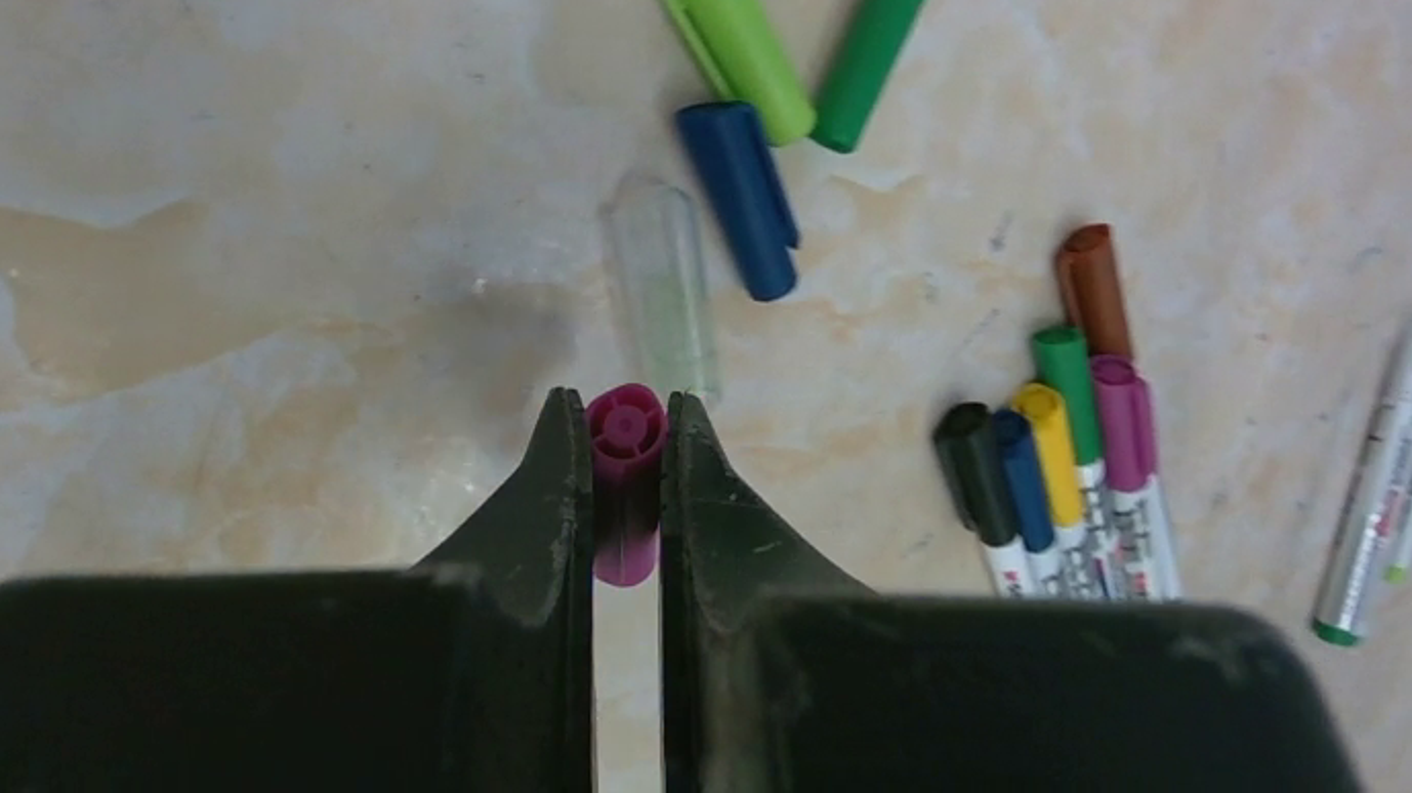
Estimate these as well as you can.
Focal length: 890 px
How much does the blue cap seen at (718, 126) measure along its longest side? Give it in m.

I'd say 0.040 m.

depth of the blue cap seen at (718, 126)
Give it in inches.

6.3 in.

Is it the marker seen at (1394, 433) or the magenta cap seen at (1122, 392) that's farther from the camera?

I'd go with the marker.

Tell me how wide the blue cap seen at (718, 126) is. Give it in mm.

Just about 14 mm.

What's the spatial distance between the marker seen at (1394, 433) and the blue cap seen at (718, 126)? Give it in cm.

roughly 32.8 cm

